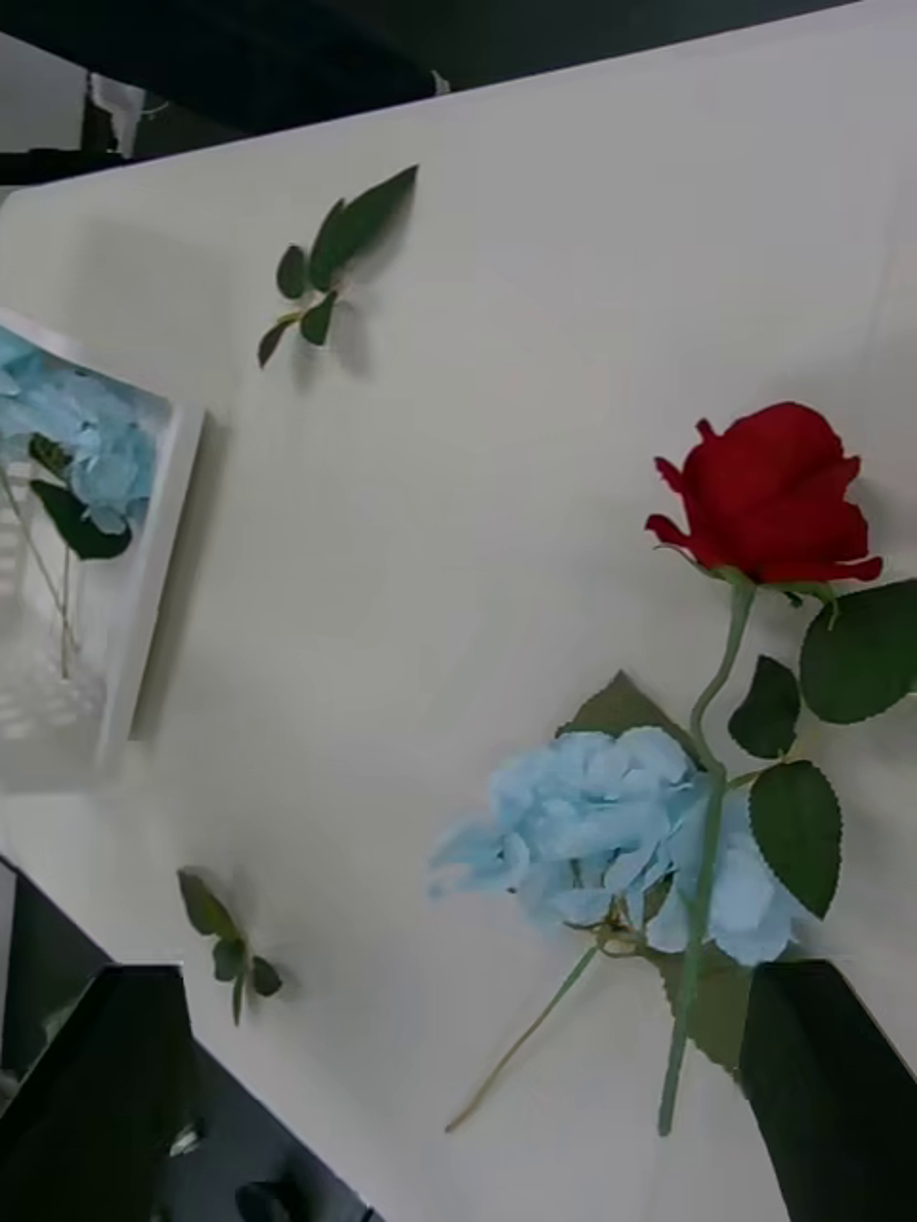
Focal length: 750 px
Scanning the photo from top to bottom, do you reach the hydrangea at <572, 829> after the red flower at <774, 493>?
yes
With a horizontal ruler's zero at the left edge of the photo, which has the smaller reading, the red flower at <774, 493> or the hydrangea?
the hydrangea
If the red flower at <774, 493> is tapped gently on its left side as the camera sees it, so it shifts a bit, are the hydrangea and the red flower at <774, 493> further apart or closer together afterwards?
further apart
